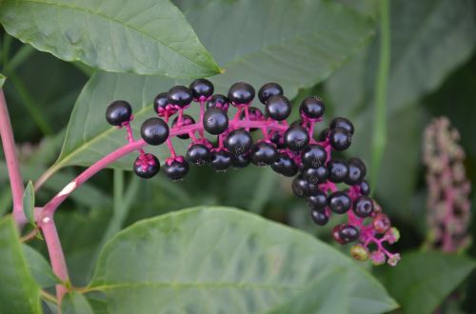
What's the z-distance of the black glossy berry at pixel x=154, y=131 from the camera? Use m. 0.300
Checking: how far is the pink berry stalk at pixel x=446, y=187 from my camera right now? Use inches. 18.0
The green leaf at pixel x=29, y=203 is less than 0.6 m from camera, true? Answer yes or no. Yes.
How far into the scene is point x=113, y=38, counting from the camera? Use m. 0.313
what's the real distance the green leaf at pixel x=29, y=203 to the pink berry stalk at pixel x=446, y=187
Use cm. 22.0
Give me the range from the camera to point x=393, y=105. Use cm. 47.4
